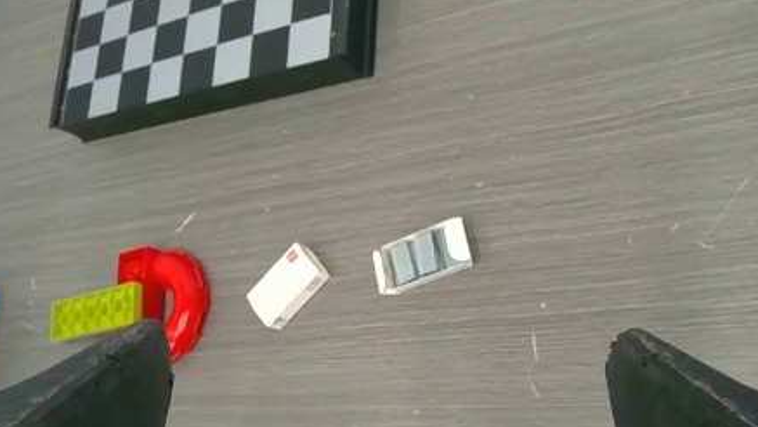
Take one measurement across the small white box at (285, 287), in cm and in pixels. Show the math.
Real size ~ 5.8 cm
Edge pixels: (258, 315), (316, 257)
Size in the image = sqrt((316 - 258)**2 + (315 - 257)**2) = 82 px
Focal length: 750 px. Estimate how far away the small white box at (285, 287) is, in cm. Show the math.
Distance = focal length * real size / size in the image = 750 * 5.8 / 82 = 53.0 cm
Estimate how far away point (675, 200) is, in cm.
42.1
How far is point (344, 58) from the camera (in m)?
0.523
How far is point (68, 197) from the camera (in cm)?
68.5
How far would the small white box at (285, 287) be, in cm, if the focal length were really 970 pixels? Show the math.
Distance = focal length * real size / size in the image = 970 * 5.8 / 82 = 68.6 cm
